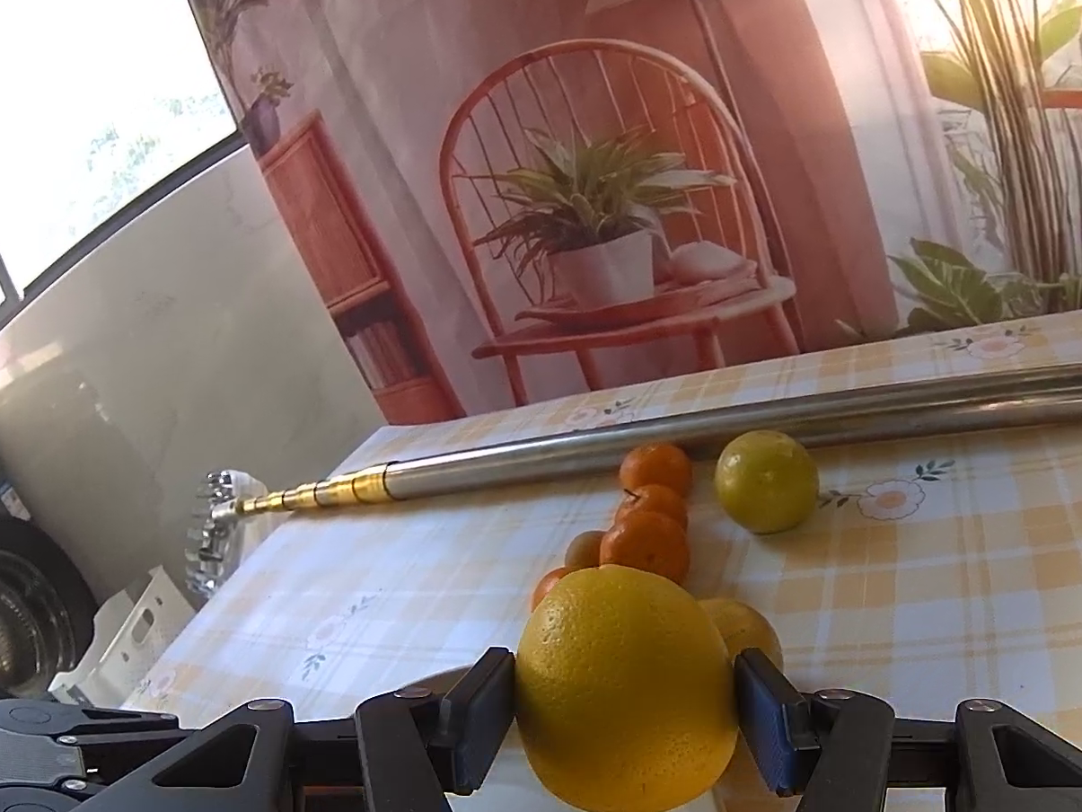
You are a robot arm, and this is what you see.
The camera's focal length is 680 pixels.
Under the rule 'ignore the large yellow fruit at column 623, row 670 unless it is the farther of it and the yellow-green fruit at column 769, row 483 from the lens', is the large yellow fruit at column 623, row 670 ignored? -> yes
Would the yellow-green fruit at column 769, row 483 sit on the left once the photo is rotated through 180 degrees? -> yes
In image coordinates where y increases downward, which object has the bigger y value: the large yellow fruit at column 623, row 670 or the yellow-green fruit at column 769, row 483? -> the large yellow fruit
